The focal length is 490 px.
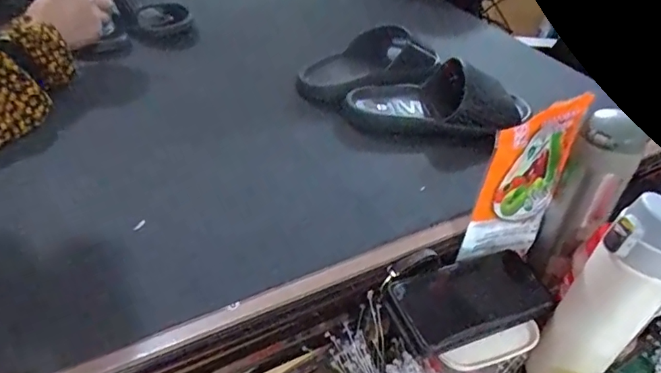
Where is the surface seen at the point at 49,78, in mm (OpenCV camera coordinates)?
(-345, -132, 601)

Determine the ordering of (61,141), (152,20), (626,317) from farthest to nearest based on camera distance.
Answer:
(152,20) → (61,141) → (626,317)

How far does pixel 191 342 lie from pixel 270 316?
0.070 meters

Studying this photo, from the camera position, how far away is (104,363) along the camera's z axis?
1.172 feet

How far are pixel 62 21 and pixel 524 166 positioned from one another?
58.2cm

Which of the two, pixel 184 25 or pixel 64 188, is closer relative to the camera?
pixel 64 188

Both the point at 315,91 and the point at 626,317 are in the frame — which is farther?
the point at 315,91

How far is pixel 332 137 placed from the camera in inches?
24.58

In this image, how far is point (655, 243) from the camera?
378mm

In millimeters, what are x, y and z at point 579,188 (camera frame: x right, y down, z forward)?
(271, 3, 533)

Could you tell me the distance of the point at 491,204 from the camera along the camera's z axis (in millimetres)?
491

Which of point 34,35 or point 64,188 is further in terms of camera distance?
point 34,35

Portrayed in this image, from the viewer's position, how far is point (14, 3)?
0.819 meters

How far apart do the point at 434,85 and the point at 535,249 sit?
0.865 feet

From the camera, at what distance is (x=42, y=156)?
1.714ft

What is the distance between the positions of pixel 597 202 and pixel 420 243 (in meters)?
0.209

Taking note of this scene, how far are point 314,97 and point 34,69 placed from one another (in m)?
0.346

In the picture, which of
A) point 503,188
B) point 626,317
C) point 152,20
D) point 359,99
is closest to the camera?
point 626,317

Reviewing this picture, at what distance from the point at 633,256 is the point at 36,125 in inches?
23.83

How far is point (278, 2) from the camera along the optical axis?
103.3 centimetres

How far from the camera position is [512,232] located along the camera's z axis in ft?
1.774

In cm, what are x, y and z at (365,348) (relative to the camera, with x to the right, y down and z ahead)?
(3.3, 15.5, 47.1)
